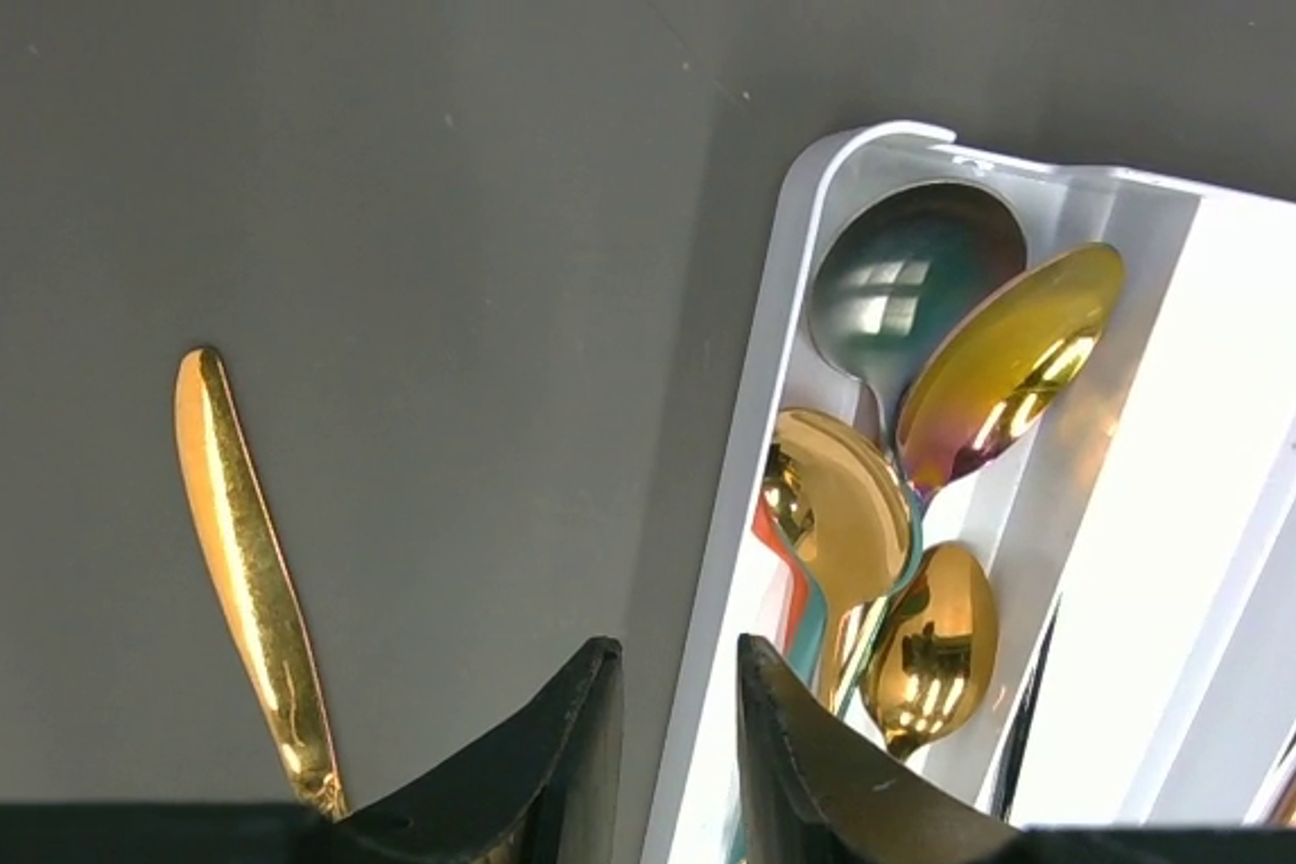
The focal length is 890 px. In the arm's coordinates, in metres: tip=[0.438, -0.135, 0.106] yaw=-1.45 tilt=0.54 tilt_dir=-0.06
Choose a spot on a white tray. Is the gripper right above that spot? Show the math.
White tray: at (1208, 530)
Where the gripper would land: (642, 509)
Gap right in the image ≈ 0.156 m
Gap up in the image ≈ -0.011 m
Image right, in the arm's axes = (cos(yaw), sin(yaw)) = (cos(-1.45), sin(-1.45)) = (0.121, -0.993)
Image up, in the arm's axes = (-sin(yaw), cos(yaw)) = (0.993, 0.121)
Move = gap right × image right + gap up × image up = 0.156 × (0.121, -0.993) + (-0.011) × (0.993, 0.121) = (0.008, -0.156) m
New position = tip + move = (0.438, -0.135) + (0.008, -0.156) = (0.446, -0.291) m
Distance to move = √(0.008² + (-0.156)²) = 0.156 m
Lined up (within 0.02 m)? 0.156 ≥ 0.02, so no
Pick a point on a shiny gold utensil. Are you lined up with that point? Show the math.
Shiny gold utensil: at (243, 559)
Where the gripper would land: (642, 509)
Gap right in the image ≈ -0.103 m
Gap up in the image ≈ -0.010 m
Image right, in the arm's axes = (cos(yaw), sin(yaw)) = (cos(-1.45), sin(-1.45)) = (0.121, -0.993)
Image up, in the arm's axes = (-sin(yaw), cos(yaw)) = (0.993, 0.121)
Move = gap right × image right + gap up × image up = -0.103 × (0.121, -0.993) + (-0.010) × (0.993, 0.121) = (-0.022, 0.101) m
New position = tip + move = (0.438, -0.135) + (-0.022, 0.101) = (0.416, -0.034) m
Distance to move = √((-0.022)² + 0.101²) = 0.103 m
Lined up (within 0.02 m)? 0.103 ≥ 0.02, so no
